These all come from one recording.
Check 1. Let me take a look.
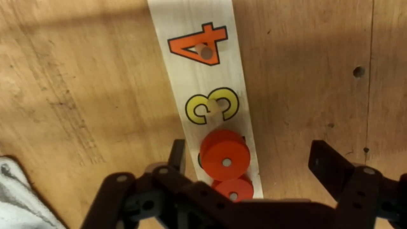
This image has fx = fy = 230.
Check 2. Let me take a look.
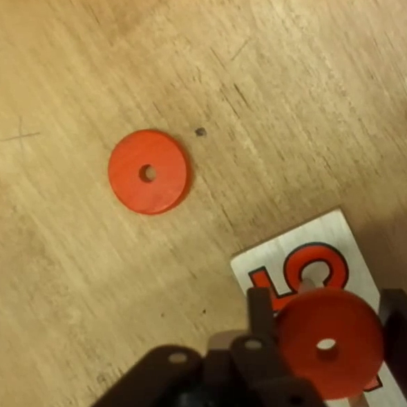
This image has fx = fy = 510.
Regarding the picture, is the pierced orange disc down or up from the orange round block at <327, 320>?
Up.
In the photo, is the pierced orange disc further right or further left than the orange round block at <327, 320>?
Left.
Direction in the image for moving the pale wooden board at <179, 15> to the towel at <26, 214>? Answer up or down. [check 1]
Down.
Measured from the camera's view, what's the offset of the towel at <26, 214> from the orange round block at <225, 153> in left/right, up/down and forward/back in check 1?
Left 16.6cm, down 5.6cm, forward 2.9cm.
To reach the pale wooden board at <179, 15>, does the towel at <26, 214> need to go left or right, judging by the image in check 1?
Right.
